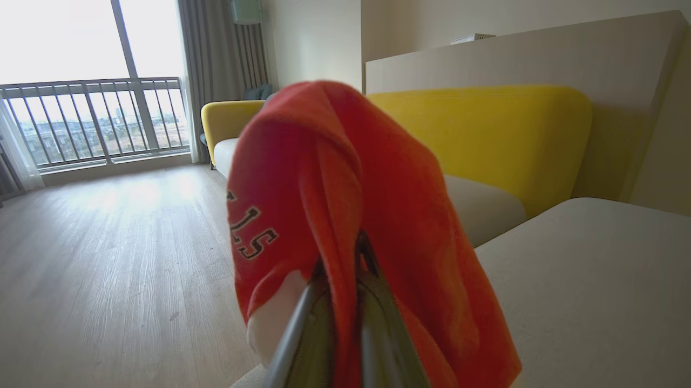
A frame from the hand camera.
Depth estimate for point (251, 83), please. 3.42 m
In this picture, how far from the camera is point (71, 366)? 0.71 m
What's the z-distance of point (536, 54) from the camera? 1.12 m
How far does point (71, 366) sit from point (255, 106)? 2.23 m
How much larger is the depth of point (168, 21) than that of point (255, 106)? 0.58 m
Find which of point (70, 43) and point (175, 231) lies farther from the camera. Point (70, 43)
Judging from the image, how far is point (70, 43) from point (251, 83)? 1.87 m
